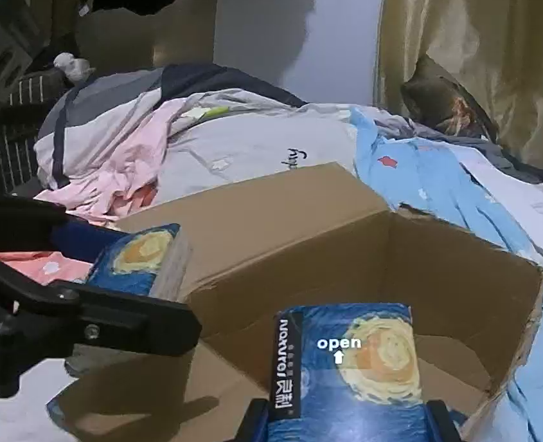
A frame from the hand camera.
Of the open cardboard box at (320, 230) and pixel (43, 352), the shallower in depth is pixel (43, 352).
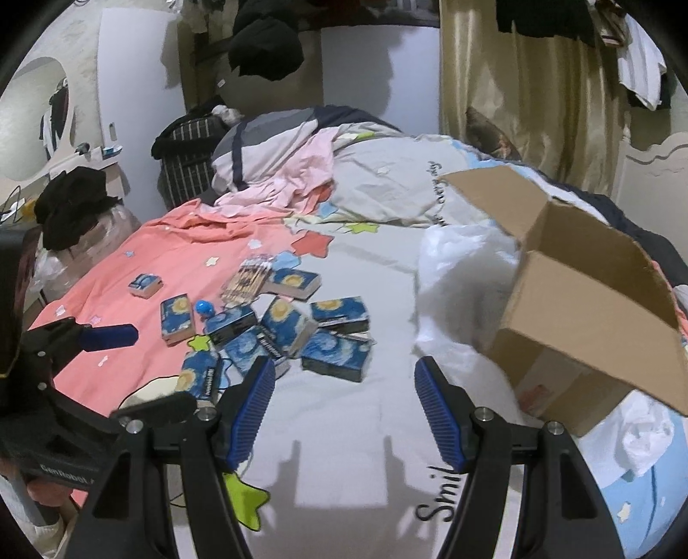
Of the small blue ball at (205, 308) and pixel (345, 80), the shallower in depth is the small blue ball at (205, 308).
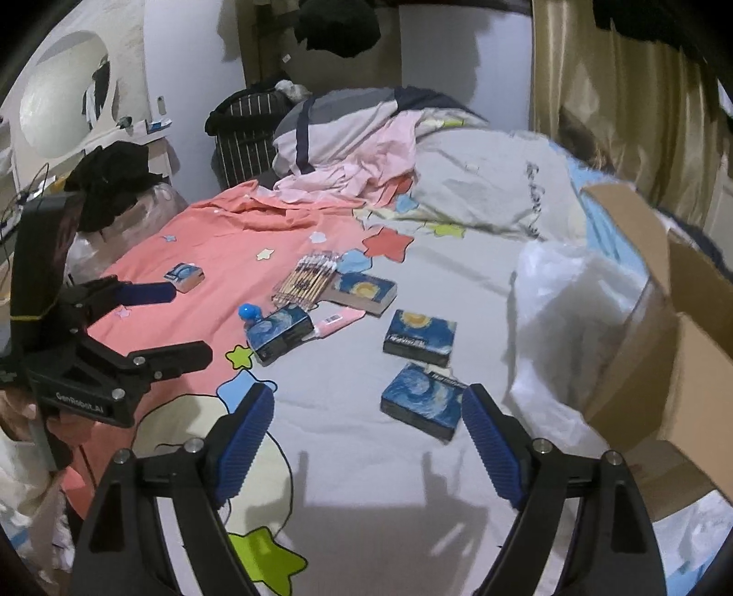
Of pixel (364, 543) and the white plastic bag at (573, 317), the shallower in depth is pixel (364, 543).
